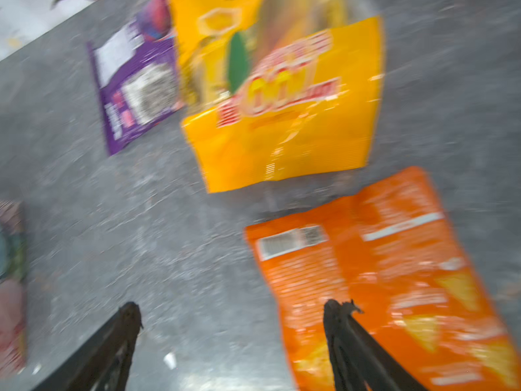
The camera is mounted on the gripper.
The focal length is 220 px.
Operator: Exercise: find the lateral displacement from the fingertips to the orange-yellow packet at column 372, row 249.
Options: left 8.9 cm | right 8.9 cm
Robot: right 8.9 cm
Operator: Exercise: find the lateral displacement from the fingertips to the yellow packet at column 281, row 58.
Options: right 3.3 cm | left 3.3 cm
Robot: right 3.3 cm
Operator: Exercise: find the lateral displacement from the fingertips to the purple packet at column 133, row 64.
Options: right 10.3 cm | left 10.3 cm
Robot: left 10.3 cm
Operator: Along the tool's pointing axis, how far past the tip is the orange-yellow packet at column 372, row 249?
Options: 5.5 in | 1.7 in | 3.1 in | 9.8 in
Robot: 1.7 in
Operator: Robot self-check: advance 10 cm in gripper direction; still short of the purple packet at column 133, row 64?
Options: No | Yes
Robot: Yes
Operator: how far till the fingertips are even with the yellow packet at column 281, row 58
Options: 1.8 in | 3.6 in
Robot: 3.6 in
